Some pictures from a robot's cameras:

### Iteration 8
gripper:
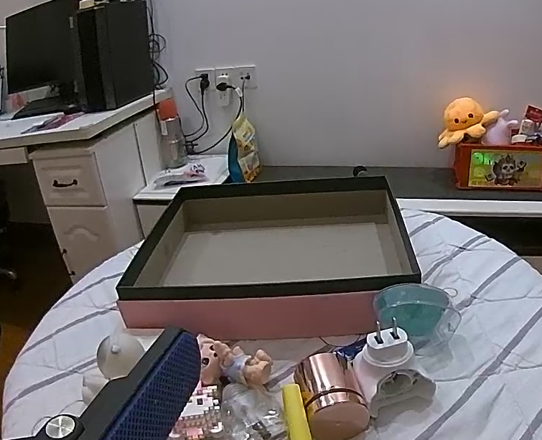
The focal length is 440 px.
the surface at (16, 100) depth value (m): 1.92
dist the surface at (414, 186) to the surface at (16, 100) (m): 1.92

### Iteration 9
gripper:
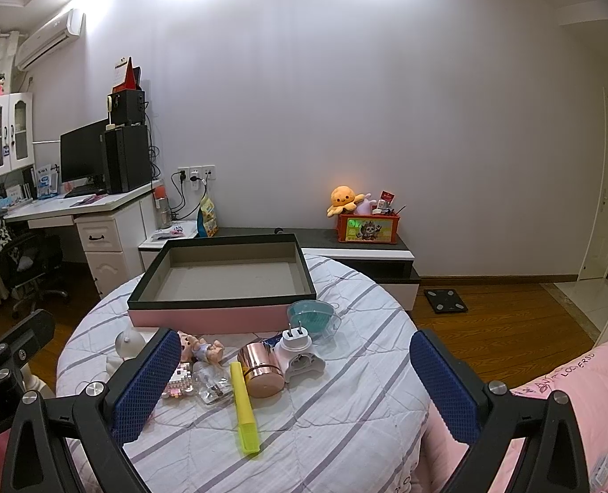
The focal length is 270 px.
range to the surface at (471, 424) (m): 0.06
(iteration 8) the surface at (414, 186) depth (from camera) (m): 1.41

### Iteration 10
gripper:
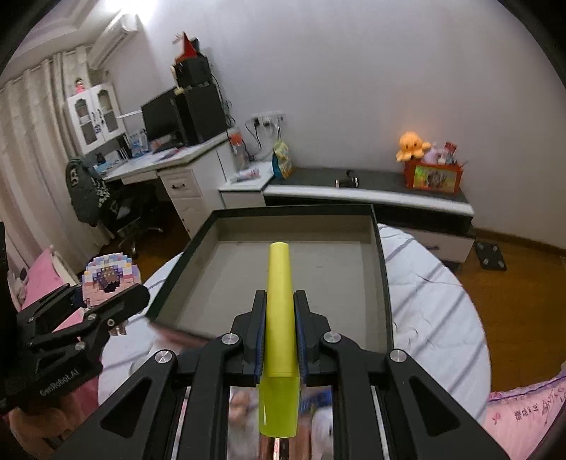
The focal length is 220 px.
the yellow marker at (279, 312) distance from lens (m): 0.10
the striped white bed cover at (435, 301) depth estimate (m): 0.22
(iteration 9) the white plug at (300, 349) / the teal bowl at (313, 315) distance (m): 0.06
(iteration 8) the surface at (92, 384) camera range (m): 0.31

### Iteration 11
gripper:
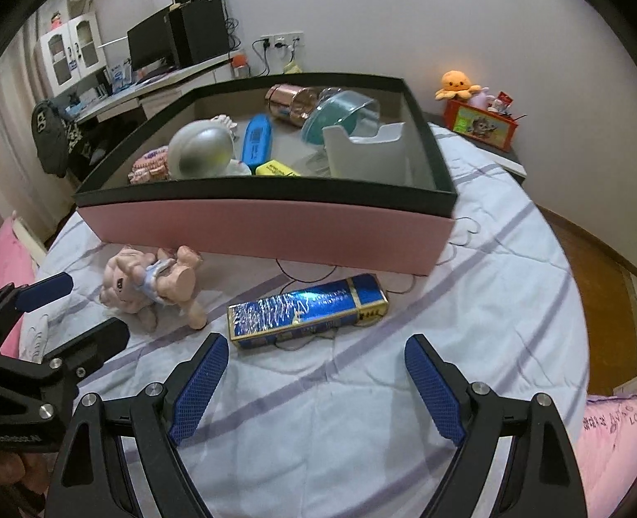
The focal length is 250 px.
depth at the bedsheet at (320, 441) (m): 0.09
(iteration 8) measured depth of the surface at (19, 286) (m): 1.88
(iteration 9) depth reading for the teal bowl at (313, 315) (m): 0.35

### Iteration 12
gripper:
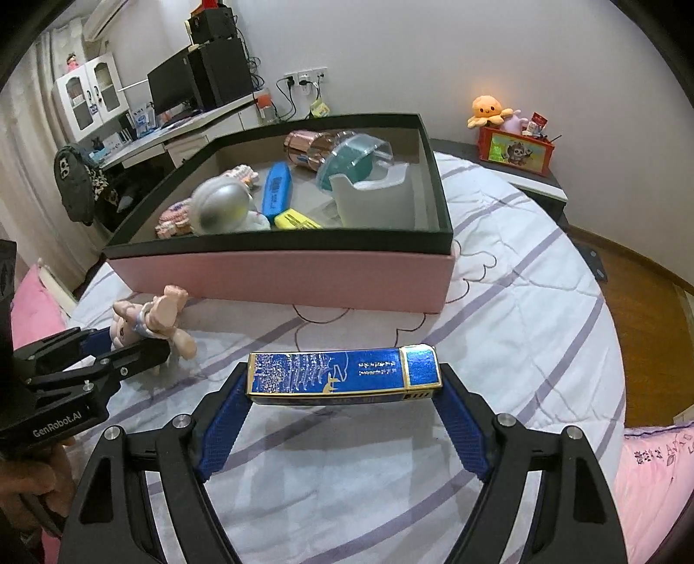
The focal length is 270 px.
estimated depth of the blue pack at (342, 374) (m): 0.10
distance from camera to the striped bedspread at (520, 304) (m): 0.15
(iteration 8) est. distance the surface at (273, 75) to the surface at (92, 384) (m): 1.43
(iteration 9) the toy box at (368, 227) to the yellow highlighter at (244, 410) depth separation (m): 1.20
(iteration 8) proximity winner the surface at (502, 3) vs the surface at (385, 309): surface at (385, 309)
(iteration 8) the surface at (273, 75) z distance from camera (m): 1.58
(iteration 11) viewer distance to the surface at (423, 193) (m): 0.10
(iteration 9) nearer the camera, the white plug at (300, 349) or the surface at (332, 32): white plug at (300, 349)
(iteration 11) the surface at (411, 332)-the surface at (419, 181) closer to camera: surface at (411, 332)
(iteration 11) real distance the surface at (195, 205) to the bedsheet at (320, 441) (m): 0.13
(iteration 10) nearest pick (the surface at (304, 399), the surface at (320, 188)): surface at (304, 399)
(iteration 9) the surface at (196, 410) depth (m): 0.25
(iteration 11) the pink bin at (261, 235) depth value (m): 0.14
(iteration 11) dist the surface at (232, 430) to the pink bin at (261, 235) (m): 0.10
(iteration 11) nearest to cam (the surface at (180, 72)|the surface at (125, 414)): surface at (125, 414)
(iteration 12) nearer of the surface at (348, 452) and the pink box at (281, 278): surface at (348, 452)
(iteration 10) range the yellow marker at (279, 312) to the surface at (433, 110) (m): 1.36
